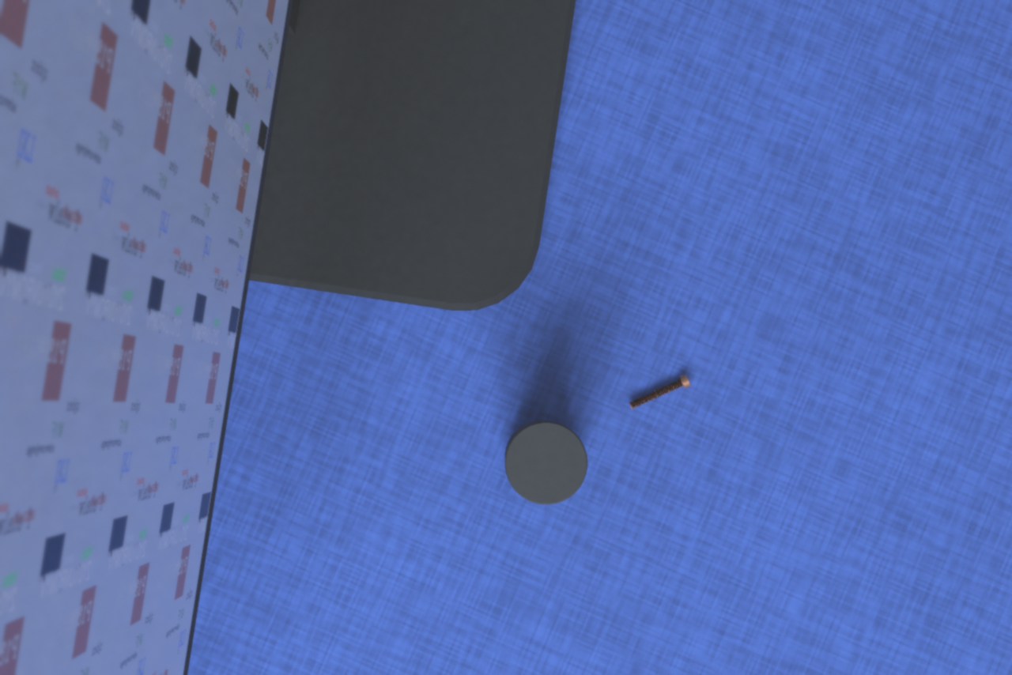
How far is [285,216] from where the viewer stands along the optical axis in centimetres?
55.5

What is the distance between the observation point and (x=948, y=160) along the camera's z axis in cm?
56.5

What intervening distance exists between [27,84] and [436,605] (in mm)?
338

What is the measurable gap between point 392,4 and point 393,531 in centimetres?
17.5

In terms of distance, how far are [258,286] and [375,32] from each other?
0.306ft

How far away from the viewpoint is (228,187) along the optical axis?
1.389 feet

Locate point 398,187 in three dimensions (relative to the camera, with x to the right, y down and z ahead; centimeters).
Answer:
(-3.6, -4.9, 55.5)

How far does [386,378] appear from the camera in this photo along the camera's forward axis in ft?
1.845

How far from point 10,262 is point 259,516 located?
12.38 inches

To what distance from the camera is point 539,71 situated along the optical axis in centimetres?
55.7

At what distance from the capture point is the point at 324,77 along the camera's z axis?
0.557 meters

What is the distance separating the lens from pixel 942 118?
0.566 m

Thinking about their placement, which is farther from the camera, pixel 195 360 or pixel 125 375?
pixel 195 360

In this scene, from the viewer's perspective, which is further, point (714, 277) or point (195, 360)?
point (714, 277)

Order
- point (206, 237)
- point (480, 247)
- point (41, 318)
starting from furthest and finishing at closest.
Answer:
point (480, 247) → point (206, 237) → point (41, 318)

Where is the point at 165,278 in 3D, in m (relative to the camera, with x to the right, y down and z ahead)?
(-0.074, -0.013, 0.366)

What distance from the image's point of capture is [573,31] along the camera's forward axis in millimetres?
567
